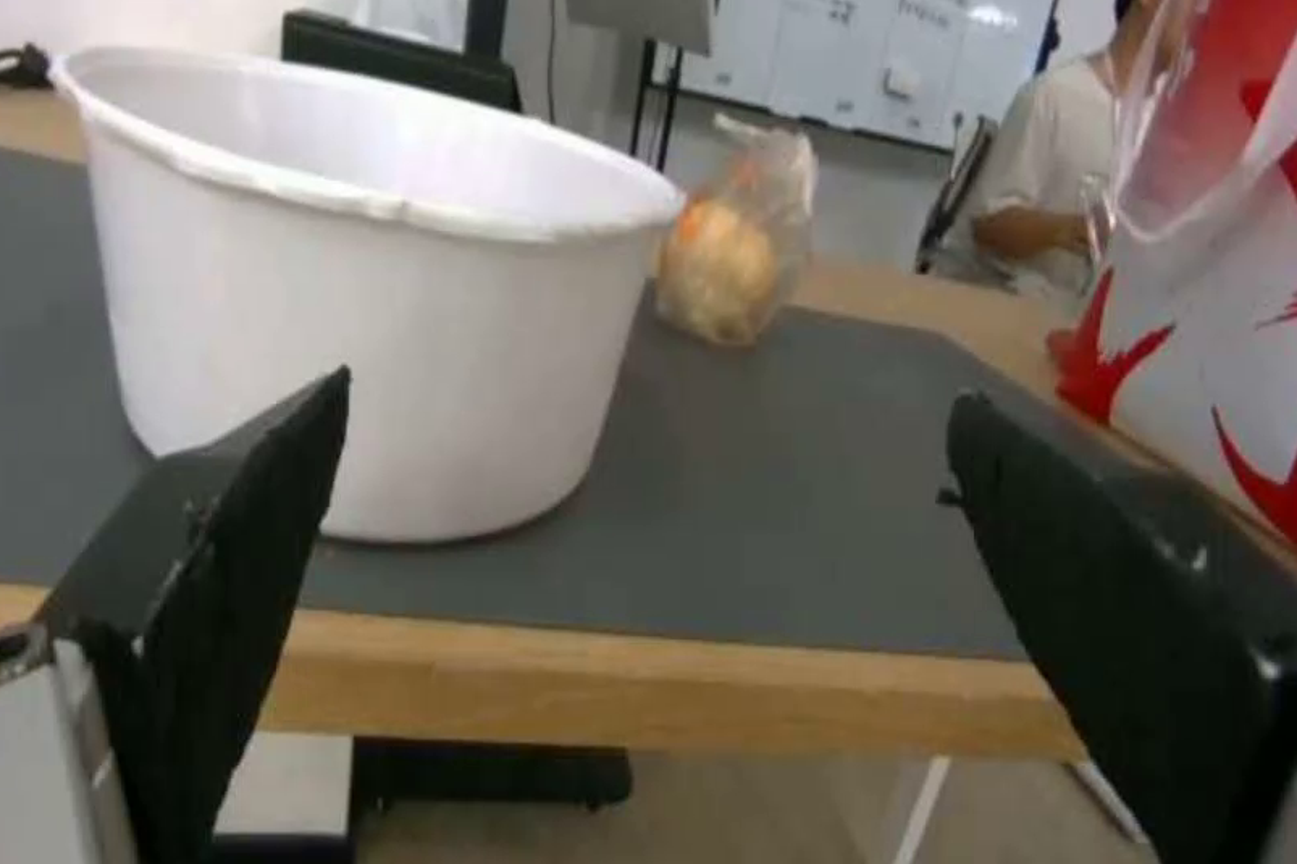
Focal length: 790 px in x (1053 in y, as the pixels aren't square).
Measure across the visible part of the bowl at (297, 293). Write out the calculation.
Actual span ≈ 18.4 cm
Edge pixels: (99, 245), (618, 372)
Span in pixels = √((618 - 99)² + (372 - 245)²) = 534 px
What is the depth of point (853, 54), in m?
2.993
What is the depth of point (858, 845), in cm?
136.7
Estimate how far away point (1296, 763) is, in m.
0.076
